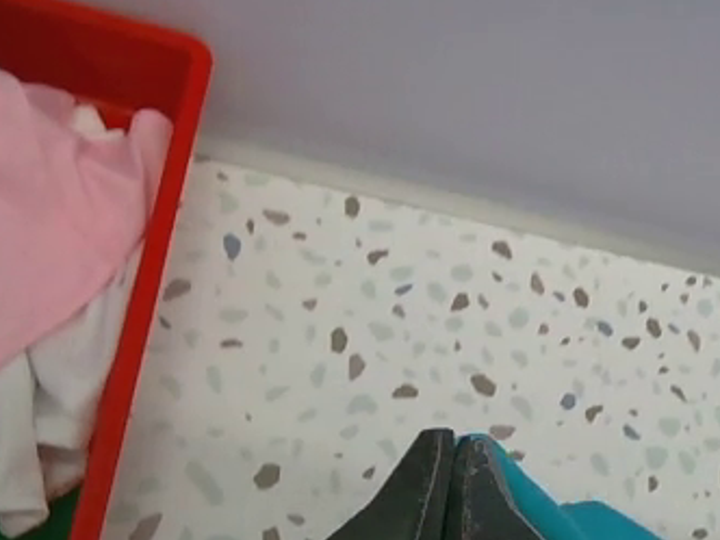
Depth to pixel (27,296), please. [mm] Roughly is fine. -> 514 millimetres
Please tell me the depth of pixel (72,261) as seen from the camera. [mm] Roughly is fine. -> 539 millimetres
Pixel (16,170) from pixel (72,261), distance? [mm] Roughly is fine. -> 62 millimetres
